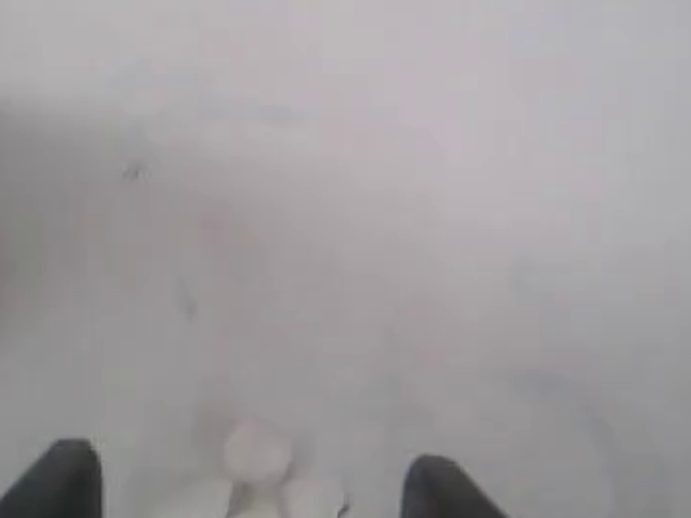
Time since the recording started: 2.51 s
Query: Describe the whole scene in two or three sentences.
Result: A blurry view looks onto a pale, whitish-grey surface with a few faint dark smudges and a shadow at the left. A few small whitish lumps sit close together near the bottom edge. Two dark gripper fingertips show at the bottom, one at the left corner and one right of the lumps.
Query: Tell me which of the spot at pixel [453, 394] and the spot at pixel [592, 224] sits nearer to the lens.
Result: The spot at pixel [453, 394].
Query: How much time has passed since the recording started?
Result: 2.51 s have passed since the recording started.
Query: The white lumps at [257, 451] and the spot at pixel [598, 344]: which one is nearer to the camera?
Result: The white lumps at [257, 451].
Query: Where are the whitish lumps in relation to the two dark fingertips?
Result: Between them
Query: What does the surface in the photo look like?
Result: Pale whitish-grey, with faint smudges
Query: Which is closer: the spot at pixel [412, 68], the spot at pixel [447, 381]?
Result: The spot at pixel [447, 381].
